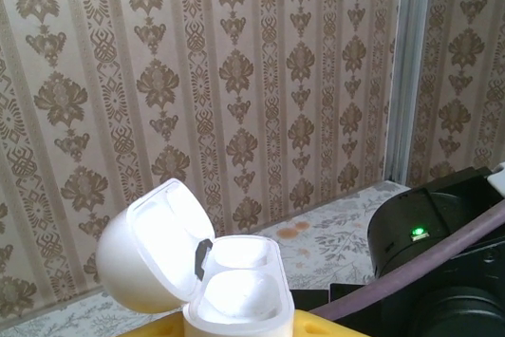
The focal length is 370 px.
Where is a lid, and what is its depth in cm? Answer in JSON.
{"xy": [153, 248], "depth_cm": 6.5}
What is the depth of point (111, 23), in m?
0.509
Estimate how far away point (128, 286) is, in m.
0.062
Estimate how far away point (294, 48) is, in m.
0.676
